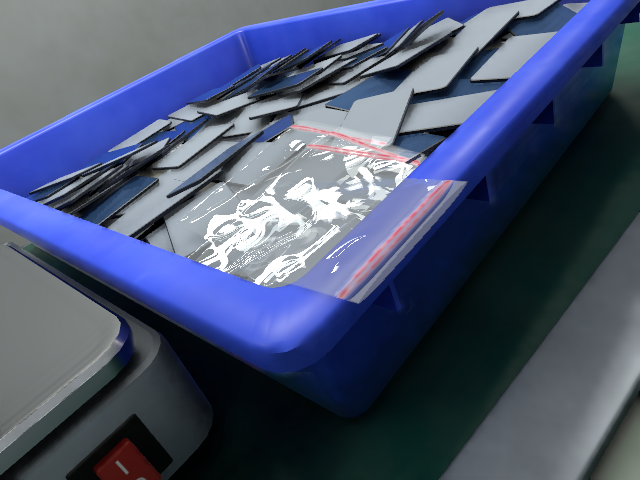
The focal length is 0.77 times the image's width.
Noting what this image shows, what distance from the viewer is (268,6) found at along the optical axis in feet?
8.11

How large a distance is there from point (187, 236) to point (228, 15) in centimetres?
242.5

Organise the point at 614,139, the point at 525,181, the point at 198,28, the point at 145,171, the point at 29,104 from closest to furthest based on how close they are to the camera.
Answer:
the point at 525,181 < the point at 614,139 < the point at 145,171 < the point at 29,104 < the point at 198,28

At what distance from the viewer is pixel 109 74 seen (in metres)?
2.06

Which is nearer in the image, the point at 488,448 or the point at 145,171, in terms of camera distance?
the point at 488,448

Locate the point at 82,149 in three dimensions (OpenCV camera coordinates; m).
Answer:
(-0.207, -0.079, 0.431)

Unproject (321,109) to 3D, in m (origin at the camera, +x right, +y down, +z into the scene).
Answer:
(0.001, -0.072, 0.273)

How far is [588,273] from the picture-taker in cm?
19.8

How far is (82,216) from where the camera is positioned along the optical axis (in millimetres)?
299

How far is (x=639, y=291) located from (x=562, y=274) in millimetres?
28

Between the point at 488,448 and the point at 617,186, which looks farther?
the point at 617,186

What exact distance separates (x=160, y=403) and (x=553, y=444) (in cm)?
12.1

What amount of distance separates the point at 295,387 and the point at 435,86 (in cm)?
16.0

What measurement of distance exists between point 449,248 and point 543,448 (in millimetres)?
74

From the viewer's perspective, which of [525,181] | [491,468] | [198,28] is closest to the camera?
[491,468]

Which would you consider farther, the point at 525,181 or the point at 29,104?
the point at 29,104

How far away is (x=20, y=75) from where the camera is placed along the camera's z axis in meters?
1.86

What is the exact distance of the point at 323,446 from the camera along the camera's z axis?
0.566 feet

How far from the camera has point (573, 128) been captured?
271 millimetres

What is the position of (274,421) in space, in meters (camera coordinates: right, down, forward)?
(-0.017, 0.069, 0.188)

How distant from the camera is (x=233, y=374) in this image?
216 millimetres

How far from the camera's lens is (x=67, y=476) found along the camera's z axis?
14.0 cm

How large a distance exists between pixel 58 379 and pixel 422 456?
0.11 metres
